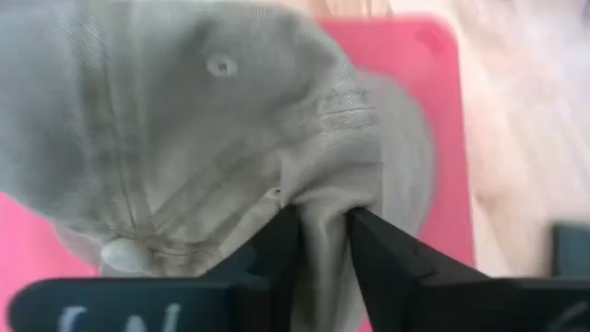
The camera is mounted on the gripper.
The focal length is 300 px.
how far left-right is the hat relative to the hand
(in centimetres) Format: JSON Use signs: + is left.

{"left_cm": 5}

How far should the fingers shift up or down, in the wrist frame, to be in line with the hat, in centimetres? Format: JSON Positive means down.

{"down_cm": -4}

How far is the pink tray located at (x=404, y=47) from the tool's pointing line, up or down, in the wrist camera image, in centimetres? Format: JSON Positive means down.

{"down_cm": -7}

